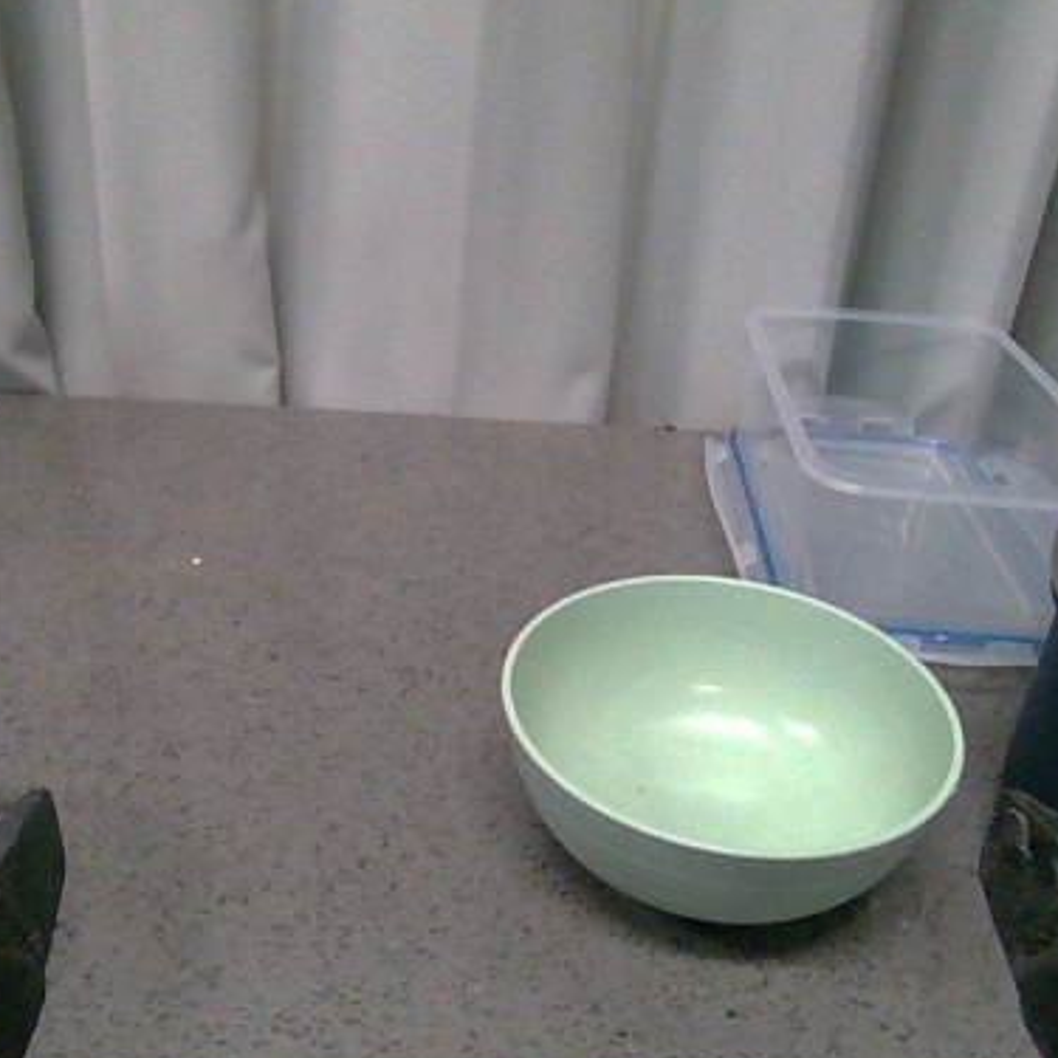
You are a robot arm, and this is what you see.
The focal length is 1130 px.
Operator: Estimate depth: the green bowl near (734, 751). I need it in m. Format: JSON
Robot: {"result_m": 0.394}
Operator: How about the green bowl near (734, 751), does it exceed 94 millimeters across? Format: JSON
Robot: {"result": true}
